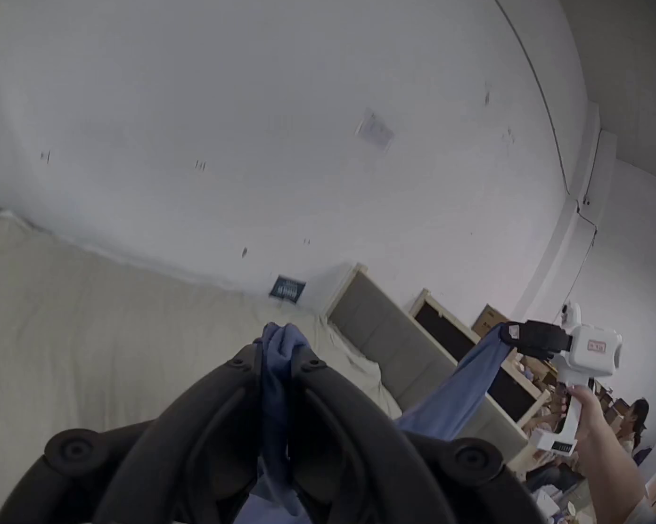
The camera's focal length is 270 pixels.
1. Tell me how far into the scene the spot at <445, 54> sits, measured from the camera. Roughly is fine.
46 inches
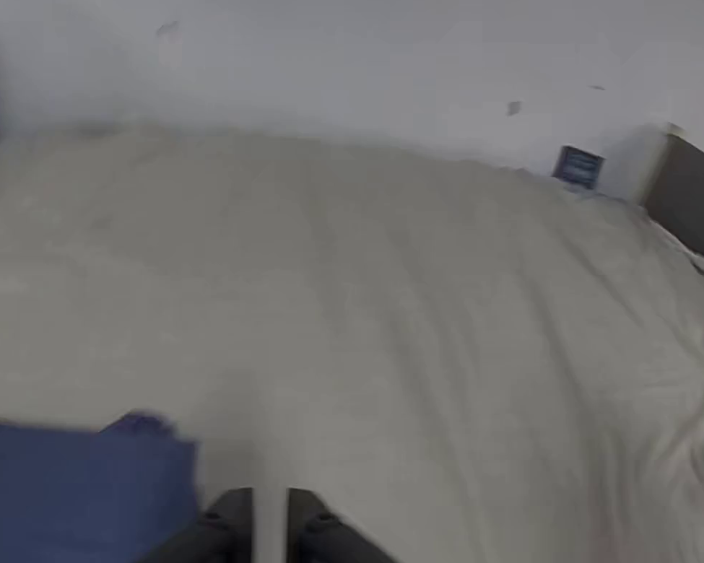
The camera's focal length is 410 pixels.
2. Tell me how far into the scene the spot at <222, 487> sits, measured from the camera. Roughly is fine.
11 inches
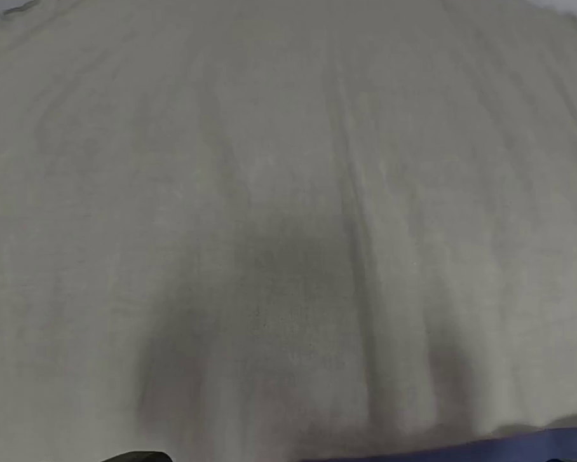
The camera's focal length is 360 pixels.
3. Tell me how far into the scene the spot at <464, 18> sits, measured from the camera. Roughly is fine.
15 inches
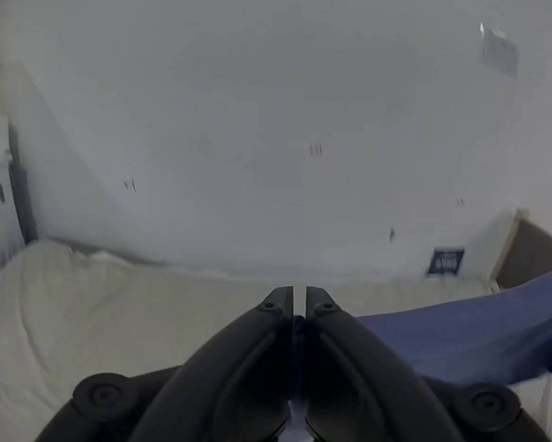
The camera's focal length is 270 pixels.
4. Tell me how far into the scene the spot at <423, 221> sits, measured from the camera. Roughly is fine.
36 inches
